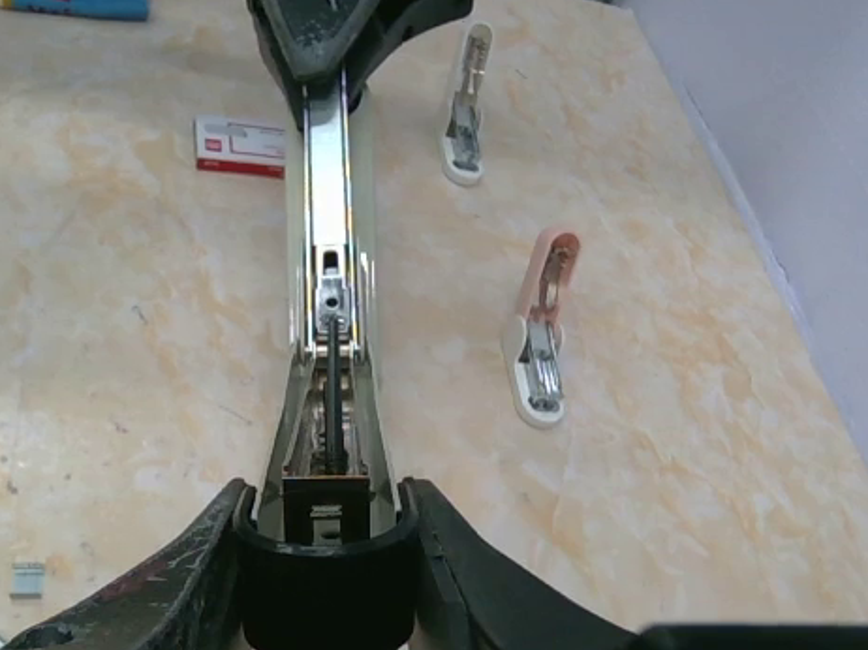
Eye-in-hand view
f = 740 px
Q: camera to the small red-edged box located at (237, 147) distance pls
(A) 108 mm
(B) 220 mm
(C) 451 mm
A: C
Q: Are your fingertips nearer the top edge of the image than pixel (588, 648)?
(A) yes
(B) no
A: A
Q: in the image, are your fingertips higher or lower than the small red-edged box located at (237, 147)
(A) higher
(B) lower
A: B
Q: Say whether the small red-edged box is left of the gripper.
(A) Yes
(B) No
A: A
